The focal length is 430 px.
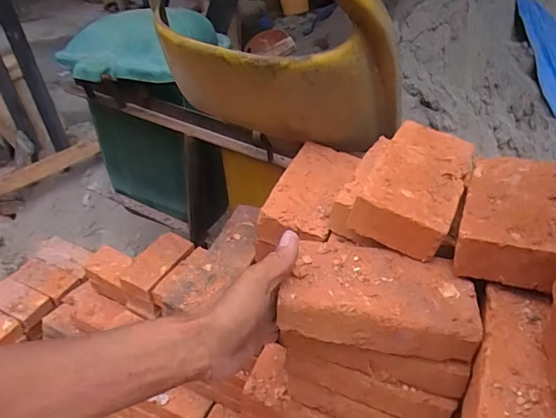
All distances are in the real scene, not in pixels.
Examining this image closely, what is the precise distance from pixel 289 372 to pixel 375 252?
152mm

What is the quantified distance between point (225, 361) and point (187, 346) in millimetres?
32

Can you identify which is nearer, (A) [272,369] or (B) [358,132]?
(A) [272,369]

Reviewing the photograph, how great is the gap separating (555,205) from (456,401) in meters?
0.185

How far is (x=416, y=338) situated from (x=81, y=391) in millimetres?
247

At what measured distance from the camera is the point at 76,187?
4.975ft

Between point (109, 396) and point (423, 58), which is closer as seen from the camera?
point (109, 396)

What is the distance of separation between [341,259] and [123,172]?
30.95 inches

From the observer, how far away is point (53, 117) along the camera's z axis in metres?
1.524

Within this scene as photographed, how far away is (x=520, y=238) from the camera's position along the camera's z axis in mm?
335

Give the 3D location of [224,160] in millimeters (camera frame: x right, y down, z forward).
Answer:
(-106, -96, 848)

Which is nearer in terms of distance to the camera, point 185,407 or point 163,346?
point 163,346

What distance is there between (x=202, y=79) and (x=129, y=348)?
1.161ft

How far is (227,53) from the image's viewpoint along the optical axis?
461mm

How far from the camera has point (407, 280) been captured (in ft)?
1.194

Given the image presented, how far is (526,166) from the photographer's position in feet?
1.382

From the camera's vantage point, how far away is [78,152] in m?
1.477

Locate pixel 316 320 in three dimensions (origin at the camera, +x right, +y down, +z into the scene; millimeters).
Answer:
(31, 90, 351)

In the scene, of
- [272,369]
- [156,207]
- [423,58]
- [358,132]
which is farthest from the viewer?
[423,58]

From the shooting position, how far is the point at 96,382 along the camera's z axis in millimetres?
296

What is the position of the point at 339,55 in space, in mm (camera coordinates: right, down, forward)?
(66, -163, 459)

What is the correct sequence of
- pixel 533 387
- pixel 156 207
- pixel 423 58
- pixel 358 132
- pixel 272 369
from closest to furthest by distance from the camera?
pixel 533 387
pixel 272 369
pixel 358 132
pixel 156 207
pixel 423 58

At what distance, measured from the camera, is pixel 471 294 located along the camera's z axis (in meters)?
0.353
